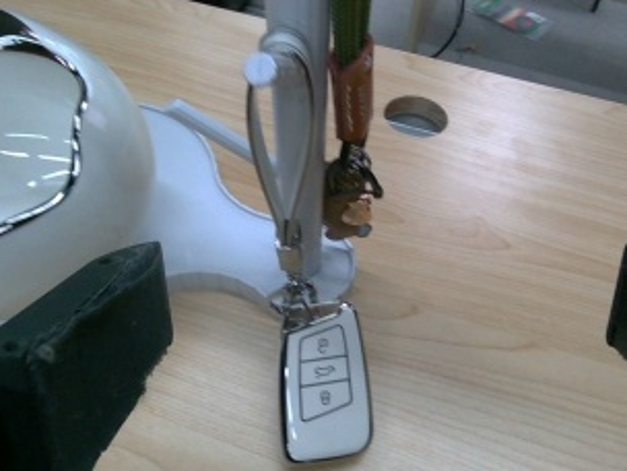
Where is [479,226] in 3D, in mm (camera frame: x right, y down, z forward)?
(105, -6, 275)

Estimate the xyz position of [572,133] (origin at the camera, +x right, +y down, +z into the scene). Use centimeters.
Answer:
(20.0, -7.9, 32.9)

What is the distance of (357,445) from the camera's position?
7.37 inches

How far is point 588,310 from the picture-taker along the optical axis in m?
0.24

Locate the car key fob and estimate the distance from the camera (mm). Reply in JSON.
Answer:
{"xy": [324, 393], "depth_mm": 191}

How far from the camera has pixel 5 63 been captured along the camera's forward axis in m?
0.23

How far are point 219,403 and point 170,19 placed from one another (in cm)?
35.2

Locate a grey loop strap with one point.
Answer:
(279, 160)

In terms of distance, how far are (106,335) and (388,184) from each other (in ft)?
0.81

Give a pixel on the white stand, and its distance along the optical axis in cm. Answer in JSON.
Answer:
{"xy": [298, 139], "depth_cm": 16.4}

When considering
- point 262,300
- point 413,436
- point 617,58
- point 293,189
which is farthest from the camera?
point 617,58

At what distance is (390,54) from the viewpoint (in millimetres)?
385

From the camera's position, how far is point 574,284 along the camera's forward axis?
9.84 inches

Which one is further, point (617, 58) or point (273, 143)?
point (617, 58)

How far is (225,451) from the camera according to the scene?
20.1 centimetres

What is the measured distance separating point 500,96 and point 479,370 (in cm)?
23.7

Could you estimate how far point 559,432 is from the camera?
0.20m

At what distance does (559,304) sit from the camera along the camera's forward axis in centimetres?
24.2

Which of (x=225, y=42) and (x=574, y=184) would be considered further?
(x=225, y=42)

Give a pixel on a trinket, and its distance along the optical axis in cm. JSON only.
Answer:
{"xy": [351, 139], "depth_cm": 16.4}

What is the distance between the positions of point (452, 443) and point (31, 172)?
25.4 cm
